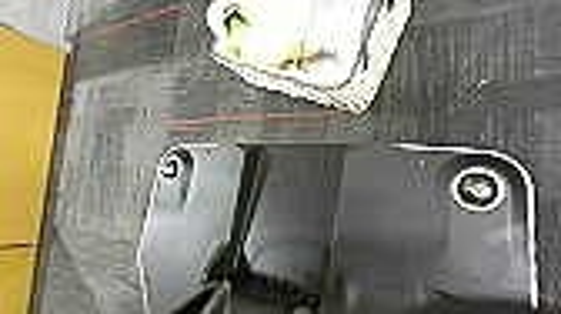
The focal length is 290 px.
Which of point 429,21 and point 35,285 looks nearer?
point 429,21

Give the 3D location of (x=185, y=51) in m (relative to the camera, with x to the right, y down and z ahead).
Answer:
(-0.311, -0.386, 1.040)

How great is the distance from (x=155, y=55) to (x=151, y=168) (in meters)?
0.438

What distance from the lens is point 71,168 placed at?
4.249 ft

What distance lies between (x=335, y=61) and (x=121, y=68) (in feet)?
3.098

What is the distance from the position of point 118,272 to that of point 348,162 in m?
1.006

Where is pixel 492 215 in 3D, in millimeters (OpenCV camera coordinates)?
(260, 66, 342)

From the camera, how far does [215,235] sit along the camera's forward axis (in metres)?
0.546

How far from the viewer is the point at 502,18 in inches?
23.62

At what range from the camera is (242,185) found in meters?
0.542

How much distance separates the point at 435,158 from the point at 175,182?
479 millimetres

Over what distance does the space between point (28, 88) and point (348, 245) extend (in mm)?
1546

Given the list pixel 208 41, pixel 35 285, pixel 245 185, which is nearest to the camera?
pixel 245 185

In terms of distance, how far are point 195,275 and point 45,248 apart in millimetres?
1189

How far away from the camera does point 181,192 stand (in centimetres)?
59.9

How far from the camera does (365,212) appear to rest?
424 millimetres

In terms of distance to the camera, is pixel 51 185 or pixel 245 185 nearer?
pixel 245 185

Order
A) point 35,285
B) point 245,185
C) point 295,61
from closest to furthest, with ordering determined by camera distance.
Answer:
point 245,185 < point 295,61 < point 35,285

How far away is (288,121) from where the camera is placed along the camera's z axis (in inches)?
32.04

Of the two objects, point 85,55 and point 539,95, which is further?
point 85,55

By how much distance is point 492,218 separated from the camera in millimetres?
342

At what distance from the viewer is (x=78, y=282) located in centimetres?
116.8

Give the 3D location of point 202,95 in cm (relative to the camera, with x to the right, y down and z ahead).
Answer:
(-23.7, -21.7, 98.0)
